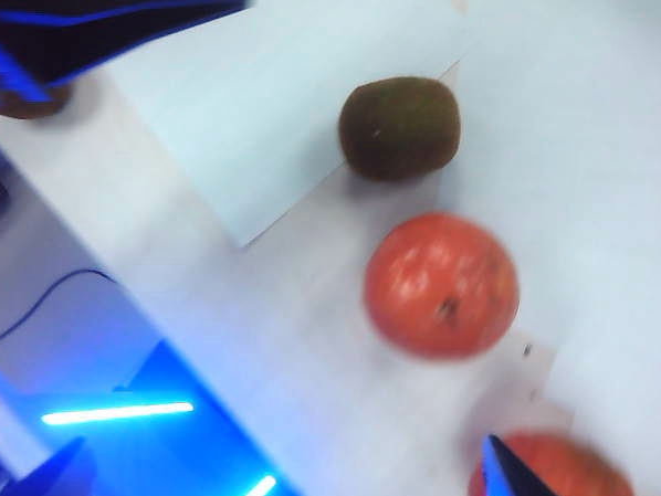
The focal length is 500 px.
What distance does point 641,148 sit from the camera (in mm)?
294

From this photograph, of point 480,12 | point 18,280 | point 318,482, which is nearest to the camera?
point 318,482

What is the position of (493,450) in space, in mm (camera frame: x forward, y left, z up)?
(93, -30, -37)

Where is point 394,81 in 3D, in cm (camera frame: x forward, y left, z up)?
(29.1, -3.7, 9.7)

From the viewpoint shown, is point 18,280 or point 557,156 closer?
point 557,156

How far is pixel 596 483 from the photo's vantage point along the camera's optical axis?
0.699 ft

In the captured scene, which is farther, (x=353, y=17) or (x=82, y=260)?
(x=82, y=260)

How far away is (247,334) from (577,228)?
21.2 cm

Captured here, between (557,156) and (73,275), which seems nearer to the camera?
(557,156)

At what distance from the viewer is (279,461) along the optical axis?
0.31 metres

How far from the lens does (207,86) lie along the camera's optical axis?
0.37 m

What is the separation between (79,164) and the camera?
14.98 inches

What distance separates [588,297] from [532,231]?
4.8 centimetres

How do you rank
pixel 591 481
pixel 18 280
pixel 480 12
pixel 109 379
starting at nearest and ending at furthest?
pixel 591 481
pixel 480 12
pixel 109 379
pixel 18 280

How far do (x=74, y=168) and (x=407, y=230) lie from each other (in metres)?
0.27

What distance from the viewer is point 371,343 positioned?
308mm

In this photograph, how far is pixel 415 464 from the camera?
290 mm

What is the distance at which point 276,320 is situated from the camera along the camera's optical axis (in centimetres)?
32.4

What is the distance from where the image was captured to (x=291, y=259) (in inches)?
12.98

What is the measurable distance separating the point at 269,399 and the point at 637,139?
0.27 meters

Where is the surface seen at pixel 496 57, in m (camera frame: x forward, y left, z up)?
(0.324, -0.107, 0.122)

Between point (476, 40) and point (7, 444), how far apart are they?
1.382 feet

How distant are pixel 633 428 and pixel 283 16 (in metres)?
0.34
